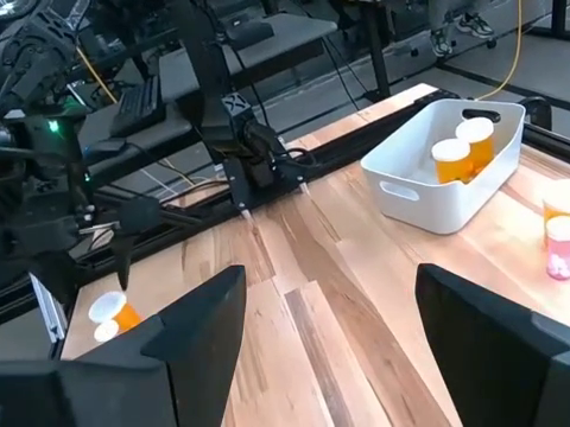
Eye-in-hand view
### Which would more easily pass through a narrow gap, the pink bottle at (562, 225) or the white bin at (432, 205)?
The pink bottle

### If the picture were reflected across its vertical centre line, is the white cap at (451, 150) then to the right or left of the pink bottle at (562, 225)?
Right

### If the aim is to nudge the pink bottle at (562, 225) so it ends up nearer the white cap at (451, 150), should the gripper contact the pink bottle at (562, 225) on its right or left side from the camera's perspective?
Right

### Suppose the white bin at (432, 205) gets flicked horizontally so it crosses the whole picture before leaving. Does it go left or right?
Left

